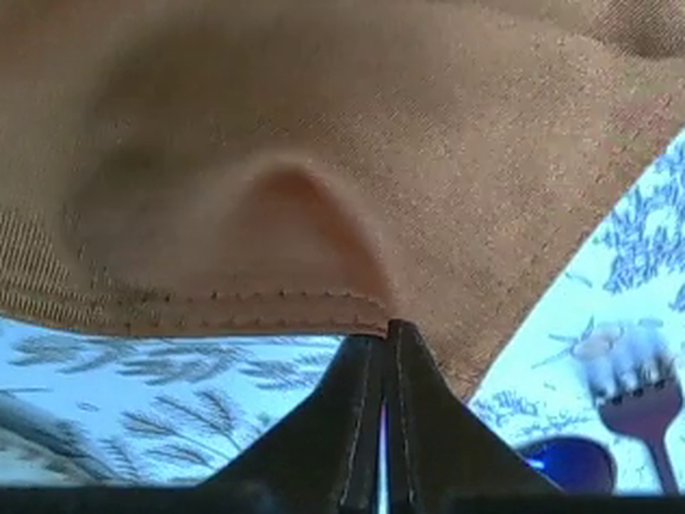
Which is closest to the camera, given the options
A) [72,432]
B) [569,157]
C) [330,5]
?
[330,5]

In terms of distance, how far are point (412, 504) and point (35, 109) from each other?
0.09 meters

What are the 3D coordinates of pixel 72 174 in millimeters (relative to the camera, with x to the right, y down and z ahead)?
(-44, -14, 142)

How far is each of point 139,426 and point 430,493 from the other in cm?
14.8

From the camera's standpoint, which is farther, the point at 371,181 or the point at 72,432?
the point at 72,432

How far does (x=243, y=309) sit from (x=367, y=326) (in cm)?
2.3

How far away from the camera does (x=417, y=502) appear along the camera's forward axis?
7.3 cm

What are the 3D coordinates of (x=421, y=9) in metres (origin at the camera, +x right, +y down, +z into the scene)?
(0.012, -0.039, 0.131)

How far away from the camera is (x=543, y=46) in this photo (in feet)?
0.45

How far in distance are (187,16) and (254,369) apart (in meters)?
0.10

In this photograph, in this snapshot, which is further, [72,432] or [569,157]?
[72,432]

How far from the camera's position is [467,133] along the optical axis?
0.14 m

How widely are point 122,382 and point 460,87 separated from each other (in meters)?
0.11

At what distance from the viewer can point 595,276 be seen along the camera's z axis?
194 mm

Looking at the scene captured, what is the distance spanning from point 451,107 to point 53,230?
0.07 meters

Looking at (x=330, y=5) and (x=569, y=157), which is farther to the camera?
(x=569, y=157)

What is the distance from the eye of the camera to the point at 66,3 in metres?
0.12

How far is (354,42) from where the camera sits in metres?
0.13

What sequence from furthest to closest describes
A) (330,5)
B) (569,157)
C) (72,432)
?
(72,432), (569,157), (330,5)

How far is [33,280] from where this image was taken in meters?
0.15

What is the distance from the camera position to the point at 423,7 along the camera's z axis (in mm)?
131

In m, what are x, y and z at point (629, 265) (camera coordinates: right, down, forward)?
(0.066, 0.002, 0.192)

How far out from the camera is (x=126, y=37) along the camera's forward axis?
0.13 m
